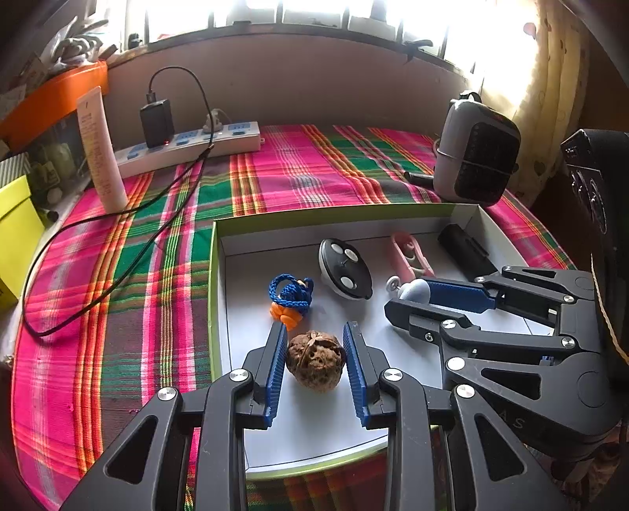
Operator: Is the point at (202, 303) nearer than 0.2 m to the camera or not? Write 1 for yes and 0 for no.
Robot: 1
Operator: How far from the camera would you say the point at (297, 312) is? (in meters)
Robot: 0.136 m.
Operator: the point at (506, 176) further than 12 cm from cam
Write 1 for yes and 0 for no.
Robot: 1
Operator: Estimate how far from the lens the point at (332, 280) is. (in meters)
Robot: 0.139 m.
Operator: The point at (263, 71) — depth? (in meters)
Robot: 0.360 m.
